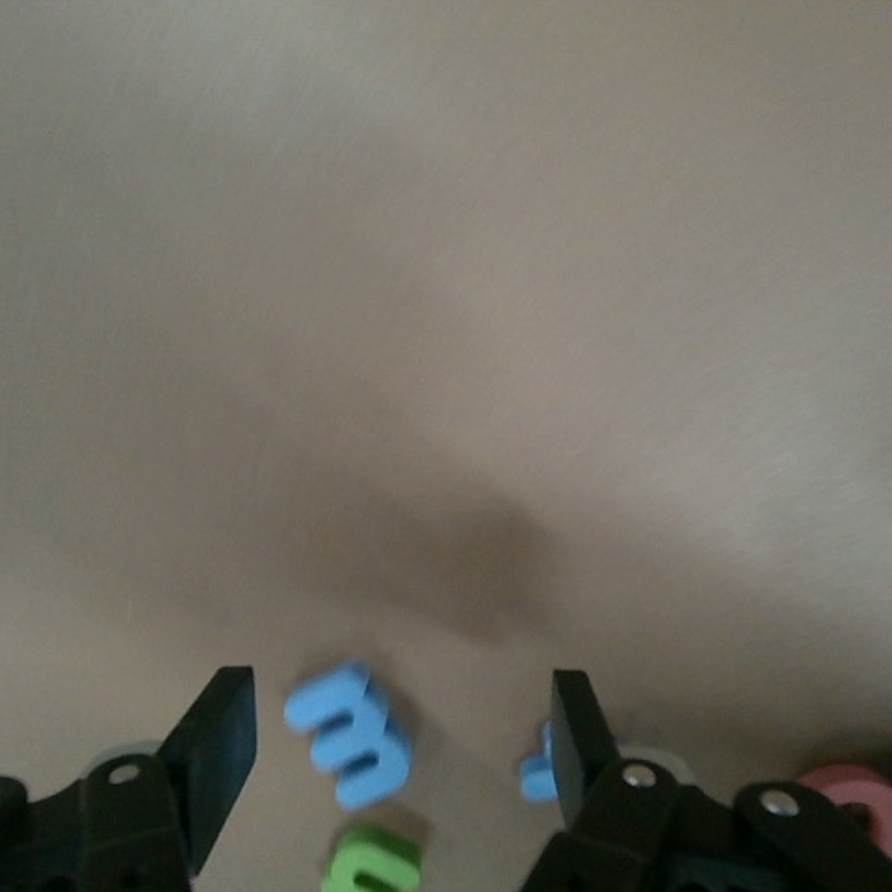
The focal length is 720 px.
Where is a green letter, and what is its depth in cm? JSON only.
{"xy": [372, 863], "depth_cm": 20.0}
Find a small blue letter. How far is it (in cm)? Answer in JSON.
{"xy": [537, 773], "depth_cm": 19.2}
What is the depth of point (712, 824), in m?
0.108
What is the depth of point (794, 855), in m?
0.093
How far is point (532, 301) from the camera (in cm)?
17.6
